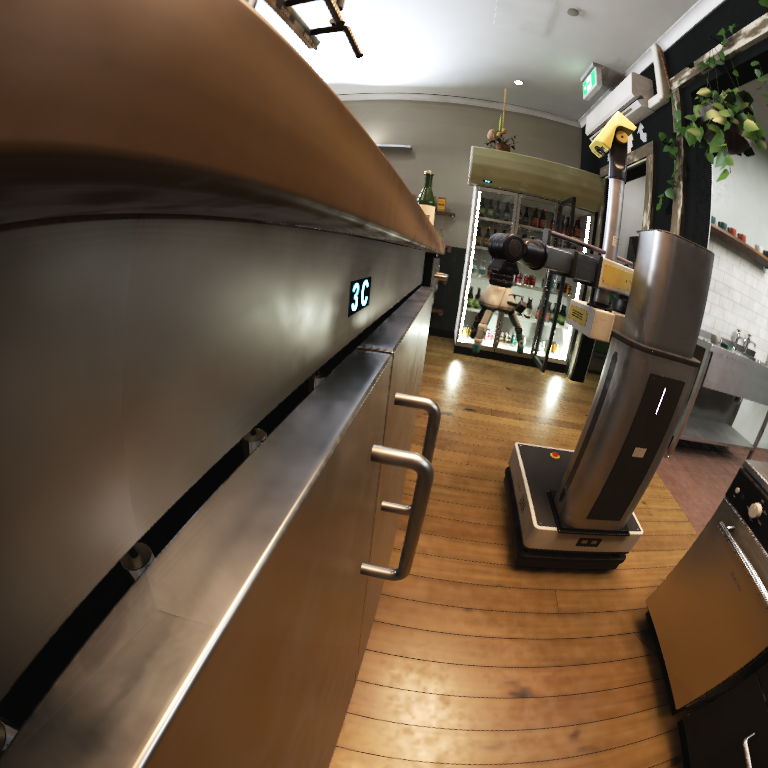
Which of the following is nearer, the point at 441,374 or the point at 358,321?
the point at 358,321

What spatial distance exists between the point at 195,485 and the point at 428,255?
117.1 cm

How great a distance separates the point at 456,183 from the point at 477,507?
362.2cm

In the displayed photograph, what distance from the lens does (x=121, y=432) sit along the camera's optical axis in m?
0.060

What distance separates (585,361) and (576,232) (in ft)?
4.593

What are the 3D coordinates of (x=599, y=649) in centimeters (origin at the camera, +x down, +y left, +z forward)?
(88.4, -71.8, 69.4)

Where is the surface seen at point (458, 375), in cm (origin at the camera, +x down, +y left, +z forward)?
(-7.6, -66.7, 293.9)

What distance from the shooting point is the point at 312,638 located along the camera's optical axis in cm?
13.5

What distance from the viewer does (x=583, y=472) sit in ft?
2.926

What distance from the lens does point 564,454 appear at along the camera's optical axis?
1.384 meters

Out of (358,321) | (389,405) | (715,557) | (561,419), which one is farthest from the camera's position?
(561,419)

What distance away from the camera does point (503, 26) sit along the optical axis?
1.415m

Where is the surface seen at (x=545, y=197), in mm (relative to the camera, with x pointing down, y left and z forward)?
(-1856, -1607, 2697)

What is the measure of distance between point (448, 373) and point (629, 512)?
7.143ft

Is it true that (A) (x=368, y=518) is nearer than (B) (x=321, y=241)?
No

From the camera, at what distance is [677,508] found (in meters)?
1.314

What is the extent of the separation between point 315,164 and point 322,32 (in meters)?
0.684

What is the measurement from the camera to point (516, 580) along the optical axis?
1.016 meters

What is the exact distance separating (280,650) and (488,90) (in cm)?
442.5

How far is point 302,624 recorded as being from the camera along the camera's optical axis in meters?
0.116

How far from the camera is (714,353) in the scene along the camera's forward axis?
1.464 meters

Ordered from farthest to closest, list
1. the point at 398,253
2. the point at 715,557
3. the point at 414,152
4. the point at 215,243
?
the point at 414,152
the point at 715,557
the point at 398,253
the point at 215,243

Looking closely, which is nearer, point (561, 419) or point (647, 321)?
point (647, 321)
